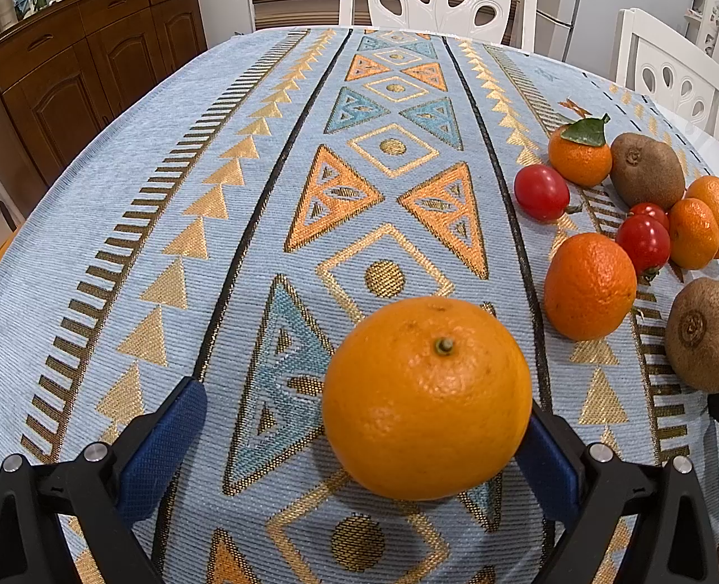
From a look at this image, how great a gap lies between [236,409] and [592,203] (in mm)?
227

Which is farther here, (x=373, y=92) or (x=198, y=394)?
(x=373, y=92)

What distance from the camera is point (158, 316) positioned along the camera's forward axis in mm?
129

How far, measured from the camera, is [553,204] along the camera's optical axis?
0.493 ft

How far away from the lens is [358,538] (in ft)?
0.28

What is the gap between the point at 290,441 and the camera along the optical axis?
0.343 ft

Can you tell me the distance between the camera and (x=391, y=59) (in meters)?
0.31

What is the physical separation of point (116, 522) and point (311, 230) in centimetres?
13.9

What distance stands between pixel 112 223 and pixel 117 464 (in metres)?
0.16

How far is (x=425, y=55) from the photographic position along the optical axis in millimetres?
320

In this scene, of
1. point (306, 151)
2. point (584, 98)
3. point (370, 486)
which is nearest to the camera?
point (370, 486)

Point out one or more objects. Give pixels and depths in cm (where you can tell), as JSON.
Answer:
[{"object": "wooden sideboard", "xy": [83, 65]}, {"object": "large yellow-orange orange", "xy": [427, 398], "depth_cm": 6.8}]

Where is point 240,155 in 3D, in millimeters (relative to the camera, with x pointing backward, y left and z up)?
(-195, 74, 85)

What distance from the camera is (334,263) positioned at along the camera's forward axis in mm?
147

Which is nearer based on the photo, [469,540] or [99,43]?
[469,540]

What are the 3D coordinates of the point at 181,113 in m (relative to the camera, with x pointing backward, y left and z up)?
(-0.239, 0.152, 0.154)

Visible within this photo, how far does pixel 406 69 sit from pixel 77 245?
1.039 ft

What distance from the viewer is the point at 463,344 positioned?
7.3 cm
